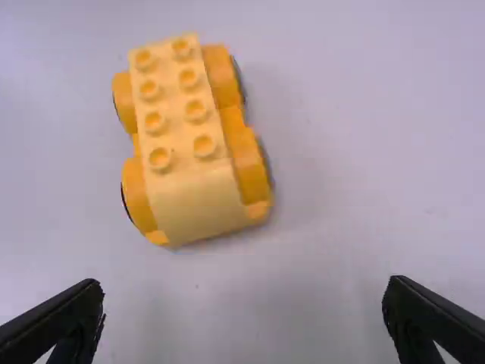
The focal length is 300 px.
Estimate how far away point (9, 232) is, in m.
0.145
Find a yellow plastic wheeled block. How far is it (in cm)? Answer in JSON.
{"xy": [189, 145], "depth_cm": 10.3}
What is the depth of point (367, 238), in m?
0.124
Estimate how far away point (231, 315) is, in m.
0.119
